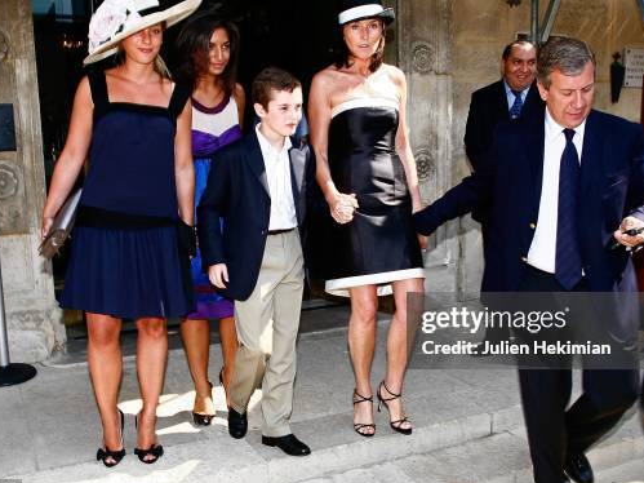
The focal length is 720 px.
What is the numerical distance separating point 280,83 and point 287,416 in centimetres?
164

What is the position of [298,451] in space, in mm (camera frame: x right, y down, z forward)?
(-114, 1030, 3556)

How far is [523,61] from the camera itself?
4786mm

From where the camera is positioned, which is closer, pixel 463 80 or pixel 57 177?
pixel 57 177

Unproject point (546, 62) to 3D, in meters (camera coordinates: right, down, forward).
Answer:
(0.90, -0.72, 2.89)

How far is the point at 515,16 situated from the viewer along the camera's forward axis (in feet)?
21.2

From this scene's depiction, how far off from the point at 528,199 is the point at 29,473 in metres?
2.58

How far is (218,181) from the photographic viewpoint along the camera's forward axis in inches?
136

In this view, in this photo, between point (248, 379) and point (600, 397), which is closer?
point (600, 397)

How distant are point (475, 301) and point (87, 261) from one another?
4.17 metres

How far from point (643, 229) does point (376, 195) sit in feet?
4.40

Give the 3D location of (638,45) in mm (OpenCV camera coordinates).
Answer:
(3157, -1952, 7172)

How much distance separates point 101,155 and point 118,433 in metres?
1.32

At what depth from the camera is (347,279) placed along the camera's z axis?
372 cm

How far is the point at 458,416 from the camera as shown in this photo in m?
4.02

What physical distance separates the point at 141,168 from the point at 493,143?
5.18ft

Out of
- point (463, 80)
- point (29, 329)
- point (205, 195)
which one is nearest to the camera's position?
point (205, 195)

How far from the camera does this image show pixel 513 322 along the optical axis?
10.2 ft

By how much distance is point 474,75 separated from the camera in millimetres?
6385

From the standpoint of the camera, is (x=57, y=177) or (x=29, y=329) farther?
(x=29, y=329)

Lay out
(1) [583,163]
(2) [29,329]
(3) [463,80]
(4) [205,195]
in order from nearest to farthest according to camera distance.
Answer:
(1) [583,163] < (4) [205,195] < (2) [29,329] < (3) [463,80]

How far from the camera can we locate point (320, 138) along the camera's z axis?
3711 mm

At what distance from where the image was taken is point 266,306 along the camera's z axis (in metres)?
3.51
